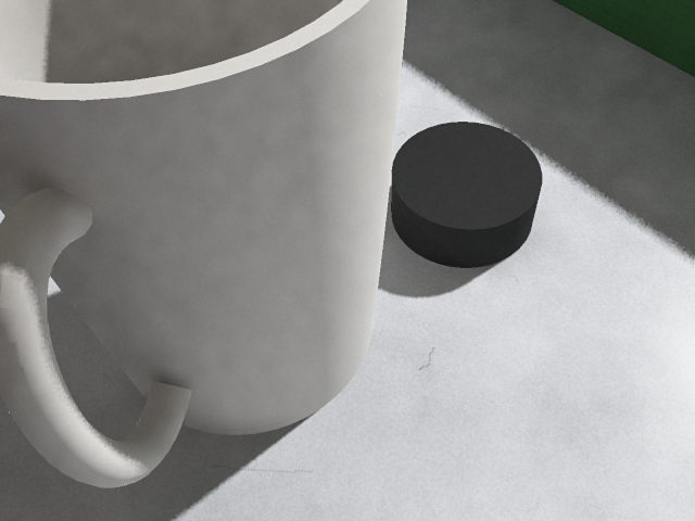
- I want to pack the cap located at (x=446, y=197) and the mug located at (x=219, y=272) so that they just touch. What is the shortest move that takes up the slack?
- roughly 1.7 cm
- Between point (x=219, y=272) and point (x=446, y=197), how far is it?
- roughly 11.3 cm
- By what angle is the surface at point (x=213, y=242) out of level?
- roughly 87°
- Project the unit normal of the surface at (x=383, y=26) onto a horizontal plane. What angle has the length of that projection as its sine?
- roughly 88°
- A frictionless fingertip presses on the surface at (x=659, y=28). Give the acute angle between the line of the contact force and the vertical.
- roughly 90°
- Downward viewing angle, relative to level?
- roughly 52°
